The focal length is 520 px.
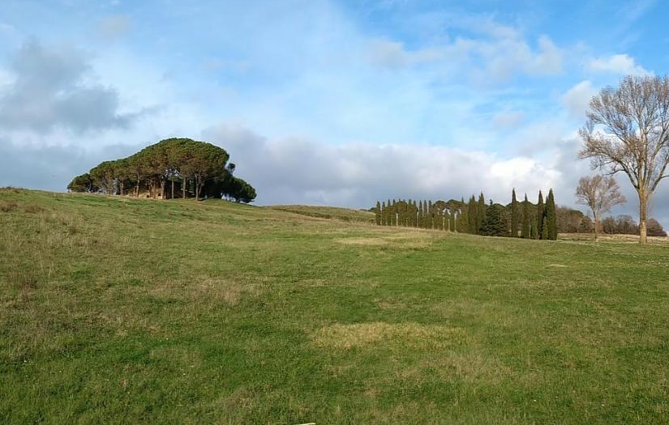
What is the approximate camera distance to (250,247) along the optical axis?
29240mm

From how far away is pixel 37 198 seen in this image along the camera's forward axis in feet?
138

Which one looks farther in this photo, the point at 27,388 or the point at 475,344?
the point at 475,344

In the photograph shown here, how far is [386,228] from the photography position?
1969 inches

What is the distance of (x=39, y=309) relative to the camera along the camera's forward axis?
12.8 meters

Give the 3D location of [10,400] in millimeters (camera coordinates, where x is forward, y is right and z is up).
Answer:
(7469, -5073, -2939)

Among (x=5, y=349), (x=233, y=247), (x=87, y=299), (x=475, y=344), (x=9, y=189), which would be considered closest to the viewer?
(x=5, y=349)

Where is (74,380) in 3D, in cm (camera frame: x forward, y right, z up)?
(848, -455, -295)

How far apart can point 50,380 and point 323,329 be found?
6642mm

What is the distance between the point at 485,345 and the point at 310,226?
35.3 m

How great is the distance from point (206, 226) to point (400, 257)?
60.3 ft

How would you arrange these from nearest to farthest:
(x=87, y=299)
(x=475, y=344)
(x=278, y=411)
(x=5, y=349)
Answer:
(x=278, y=411) → (x=5, y=349) → (x=475, y=344) → (x=87, y=299)

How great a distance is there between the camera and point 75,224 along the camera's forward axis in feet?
94.5

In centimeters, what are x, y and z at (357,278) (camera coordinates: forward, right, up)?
(2129, 88, -277)

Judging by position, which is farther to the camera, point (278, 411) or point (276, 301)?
point (276, 301)

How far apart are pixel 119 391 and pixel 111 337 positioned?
3.30 m

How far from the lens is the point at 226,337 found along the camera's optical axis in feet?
39.4

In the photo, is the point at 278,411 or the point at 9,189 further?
the point at 9,189

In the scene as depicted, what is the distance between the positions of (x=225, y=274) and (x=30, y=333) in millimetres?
10078

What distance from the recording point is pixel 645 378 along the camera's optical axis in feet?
32.1

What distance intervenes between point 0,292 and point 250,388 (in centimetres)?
976

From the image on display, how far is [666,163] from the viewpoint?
2048 inches

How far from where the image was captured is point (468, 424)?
25.4 feet
